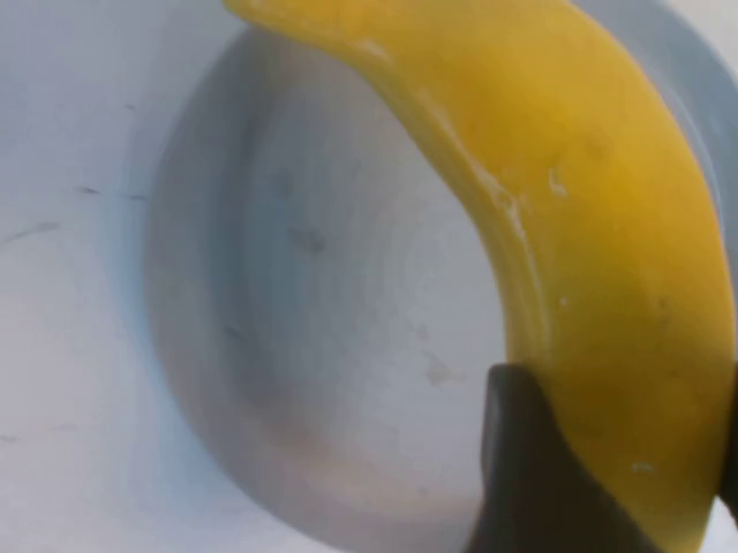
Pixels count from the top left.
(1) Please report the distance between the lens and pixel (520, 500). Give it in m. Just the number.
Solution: 0.075
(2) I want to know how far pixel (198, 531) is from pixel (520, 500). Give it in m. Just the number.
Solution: 0.208
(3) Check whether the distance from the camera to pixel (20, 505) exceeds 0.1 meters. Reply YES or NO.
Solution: YES
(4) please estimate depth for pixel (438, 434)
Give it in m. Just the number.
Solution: 0.246
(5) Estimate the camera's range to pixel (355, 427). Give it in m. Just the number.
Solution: 0.247
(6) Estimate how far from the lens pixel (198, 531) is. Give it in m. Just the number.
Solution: 0.257
